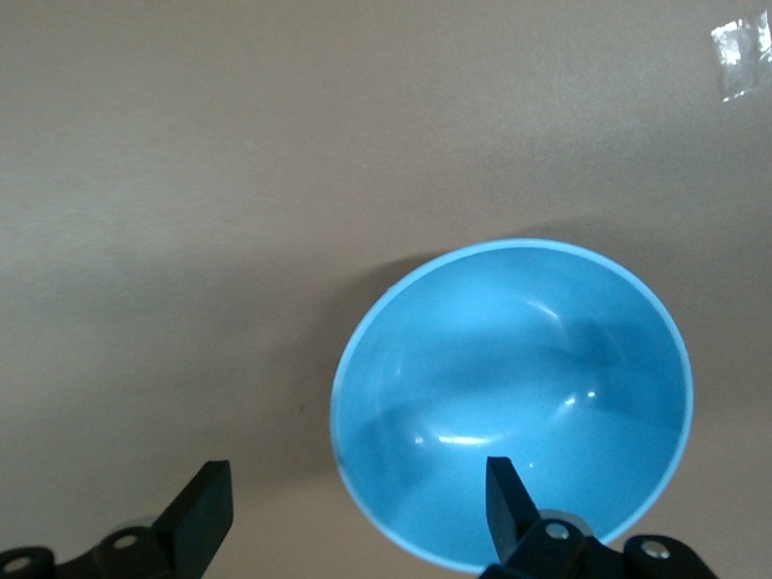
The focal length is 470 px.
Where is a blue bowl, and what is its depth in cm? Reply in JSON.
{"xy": [526, 350], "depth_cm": 21.0}
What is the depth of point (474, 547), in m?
0.191
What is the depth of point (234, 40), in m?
0.193
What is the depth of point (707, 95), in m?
0.200
